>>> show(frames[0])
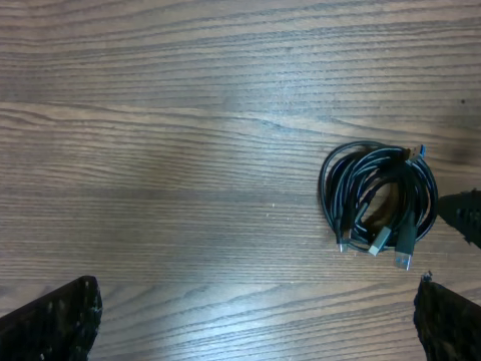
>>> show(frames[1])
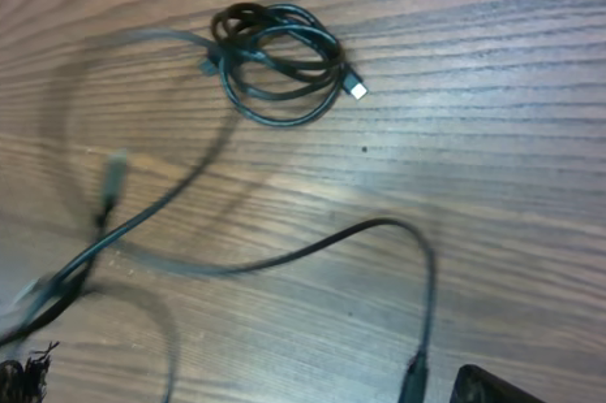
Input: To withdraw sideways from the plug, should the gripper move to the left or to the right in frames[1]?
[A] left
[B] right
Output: [A]
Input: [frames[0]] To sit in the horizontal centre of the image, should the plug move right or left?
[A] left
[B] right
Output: [A]
